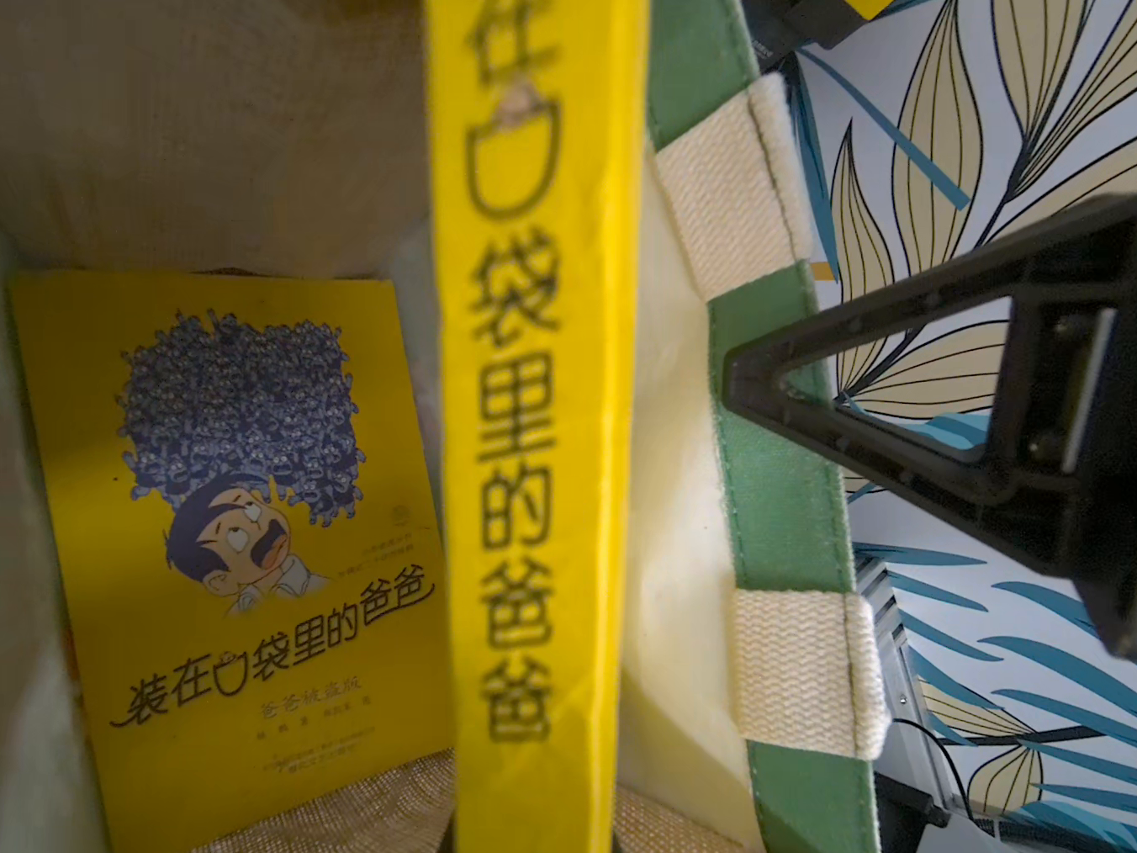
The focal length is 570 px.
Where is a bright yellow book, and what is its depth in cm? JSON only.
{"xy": [240, 498], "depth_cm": 21.3}
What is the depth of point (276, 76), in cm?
13.4
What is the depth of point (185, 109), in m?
0.138
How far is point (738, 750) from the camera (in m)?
0.167
